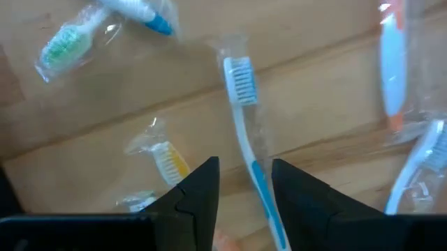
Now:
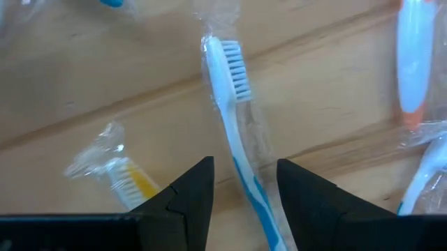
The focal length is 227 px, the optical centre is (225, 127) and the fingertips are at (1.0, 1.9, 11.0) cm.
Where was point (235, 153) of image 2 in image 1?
[242, 146]
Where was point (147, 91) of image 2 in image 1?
[183, 95]
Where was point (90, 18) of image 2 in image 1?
[148, 42]
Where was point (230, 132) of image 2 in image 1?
[239, 129]
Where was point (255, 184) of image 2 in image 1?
[259, 174]
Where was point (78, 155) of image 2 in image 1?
[133, 139]
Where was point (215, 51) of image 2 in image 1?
[226, 67]
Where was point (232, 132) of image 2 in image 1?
[240, 128]
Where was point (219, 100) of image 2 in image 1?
[232, 103]
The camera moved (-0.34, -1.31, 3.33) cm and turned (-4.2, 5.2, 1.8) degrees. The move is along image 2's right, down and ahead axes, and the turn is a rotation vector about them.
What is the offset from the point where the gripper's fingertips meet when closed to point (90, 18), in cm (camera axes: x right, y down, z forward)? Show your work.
Same point in image 1: (148, 42)
Lens distortion: small
Without the rotation = (148, 42) rotated by (4.2, -5.2, -1.8) degrees = (118, 22)
Disparity in x = 118 − 90 = 28 px
Pixels from centre = 118 − 225 = -107 px
Depth = (focal length × move right − pixels from centre × move ahead) / disparity = (227 × (-0.34) − (-107) × 3.33) / 28 = (-77.18 − (-356.31)) / 28 = 279.13 / 28 = 10.0 cm
Right of the camera = (x − centre x) × depth / focal length = (90 − 225) × 10.0 / 227 = -5.9 cm
Down from the camera = (y − centre y) × depth / focal length = (18 − 127) × 10.0 / 227 = -4.8 cm
From the fingertips = (right, down, depth) − fingertips = (-5.9, -4.8, 10.0) − (1.0, 1.9, 11.0) = (-6.9, -6.7, -1.0) cm
Between the fingers? no
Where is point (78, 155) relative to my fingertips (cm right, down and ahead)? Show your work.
Same point in image 1: (133, 139)
Lens distortion: small
Without the rotation = (133, 139) rotated by (4.2, -5.2, -1.8) degrees = (108, 126)
Disparity in x = 108 − 78 = 30 px
Pixels from centre = 108 − 225 = -117 px
Depth = (focal length × move right − pixels from centre × move ahead) / disparity = (227 × (-0.34) − (-117) × 3.33) / 30 = (-77.18 − (-389.61)) / 30 = 312.43 / 30 = 10.4 cm
Right of the camera = (x − centre x) × depth / focal length = (78 − 225) × 10.4 / 227 = -6.7 cm
Down from the camera = (y − centre y) × depth / focal length = (155 − 127) × 10.4 / 227 = 1.3 cm
From the fingertips = (right, down, depth) − fingertips = (-6.7, 1.3, 10.4) − (1.0, 1.9, 11.0) = (-7.7, -0.6, -0.6) cm
Between the fingers? no
